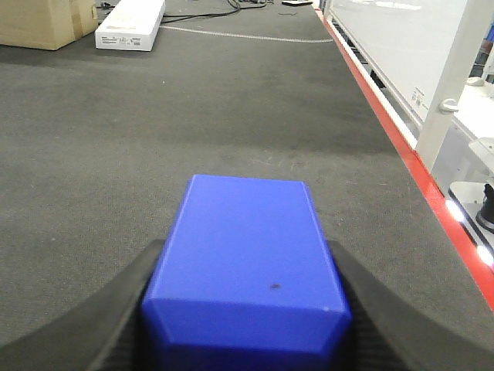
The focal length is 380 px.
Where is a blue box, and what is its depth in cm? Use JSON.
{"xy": [244, 294], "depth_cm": 8.5}
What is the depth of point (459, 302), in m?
0.394
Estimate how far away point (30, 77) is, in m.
0.810
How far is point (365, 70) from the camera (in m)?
1.025
